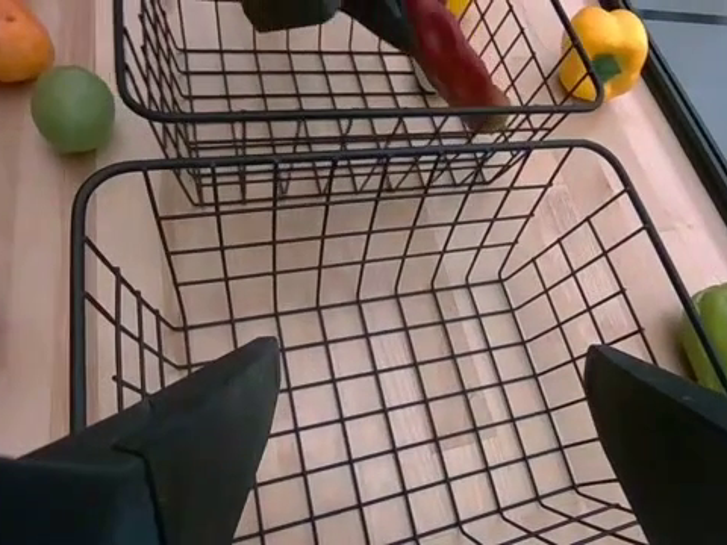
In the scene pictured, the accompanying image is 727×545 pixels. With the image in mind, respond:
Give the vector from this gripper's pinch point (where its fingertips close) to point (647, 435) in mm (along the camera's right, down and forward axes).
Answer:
(32, 9, -27)

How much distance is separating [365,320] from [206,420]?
0.27 meters

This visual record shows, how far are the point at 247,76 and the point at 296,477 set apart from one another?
0.32m

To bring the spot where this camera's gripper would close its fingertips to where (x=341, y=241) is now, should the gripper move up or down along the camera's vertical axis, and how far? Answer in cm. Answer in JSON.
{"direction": "up", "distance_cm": 4.2}

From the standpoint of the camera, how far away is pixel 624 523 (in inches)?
12.21

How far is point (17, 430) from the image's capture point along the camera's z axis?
0.903 ft

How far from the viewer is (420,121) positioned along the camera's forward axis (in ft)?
1.41

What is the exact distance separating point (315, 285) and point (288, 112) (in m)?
0.13

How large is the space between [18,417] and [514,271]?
33.4 cm

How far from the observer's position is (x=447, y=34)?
299 mm

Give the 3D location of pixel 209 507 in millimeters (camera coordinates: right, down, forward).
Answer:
(-23, 36, 76)

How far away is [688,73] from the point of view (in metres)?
2.05

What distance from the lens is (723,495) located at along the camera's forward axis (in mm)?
66

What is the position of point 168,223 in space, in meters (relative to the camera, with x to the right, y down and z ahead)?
(-0.132, -0.034, 0.344)

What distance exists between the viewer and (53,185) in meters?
0.34

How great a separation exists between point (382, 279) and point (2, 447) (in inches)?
9.46

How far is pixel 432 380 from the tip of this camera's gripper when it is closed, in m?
0.23

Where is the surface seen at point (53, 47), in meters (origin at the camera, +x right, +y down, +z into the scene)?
(-0.220, -0.161, 0.363)

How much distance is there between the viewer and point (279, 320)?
1.083 ft

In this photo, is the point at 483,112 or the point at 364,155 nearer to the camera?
the point at 364,155

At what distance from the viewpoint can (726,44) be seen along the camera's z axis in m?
2.21

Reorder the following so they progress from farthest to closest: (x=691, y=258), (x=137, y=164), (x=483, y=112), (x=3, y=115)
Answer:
1. (x=691, y=258)
2. (x=3, y=115)
3. (x=483, y=112)
4. (x=137, y=164)

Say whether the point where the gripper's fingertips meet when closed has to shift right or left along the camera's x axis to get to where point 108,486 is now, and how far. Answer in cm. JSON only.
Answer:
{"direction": "left", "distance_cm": 4.4}

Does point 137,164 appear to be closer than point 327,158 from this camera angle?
Yes

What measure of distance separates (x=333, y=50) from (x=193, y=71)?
12.5cm

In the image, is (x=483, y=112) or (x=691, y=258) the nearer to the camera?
(x=483, y=112)

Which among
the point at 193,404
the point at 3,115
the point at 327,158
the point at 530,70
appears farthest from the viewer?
the point at 530,70
